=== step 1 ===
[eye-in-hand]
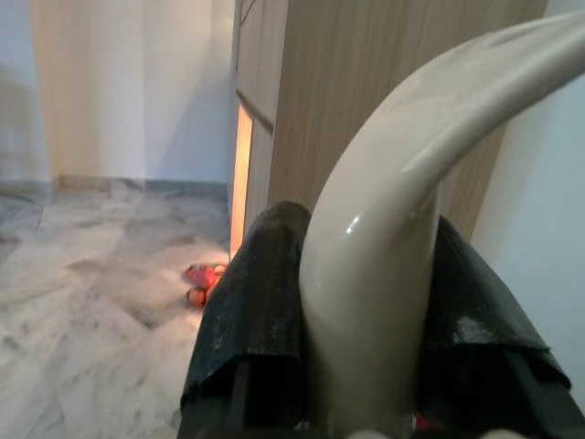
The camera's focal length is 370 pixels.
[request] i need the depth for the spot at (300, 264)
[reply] 62 mm
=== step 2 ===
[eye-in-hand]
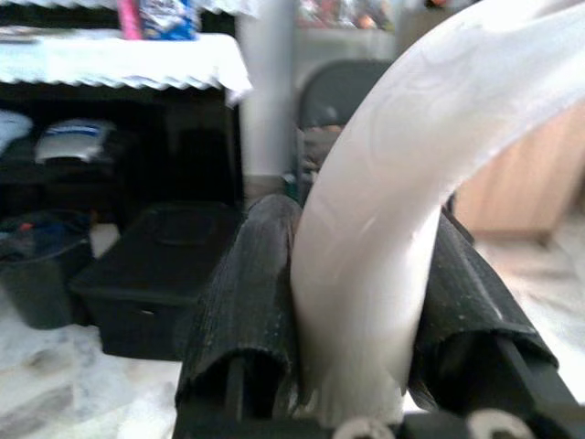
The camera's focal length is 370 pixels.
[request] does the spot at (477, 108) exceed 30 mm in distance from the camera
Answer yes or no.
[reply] Yes
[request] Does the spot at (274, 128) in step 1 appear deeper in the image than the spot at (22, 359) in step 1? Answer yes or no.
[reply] No
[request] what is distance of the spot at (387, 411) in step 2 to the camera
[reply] 62 mm
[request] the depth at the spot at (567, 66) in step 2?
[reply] 64 mm
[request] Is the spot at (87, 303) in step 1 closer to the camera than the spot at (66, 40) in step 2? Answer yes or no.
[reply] No
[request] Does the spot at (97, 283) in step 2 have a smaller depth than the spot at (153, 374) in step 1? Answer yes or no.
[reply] Yes
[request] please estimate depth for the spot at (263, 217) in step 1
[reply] 78 mm
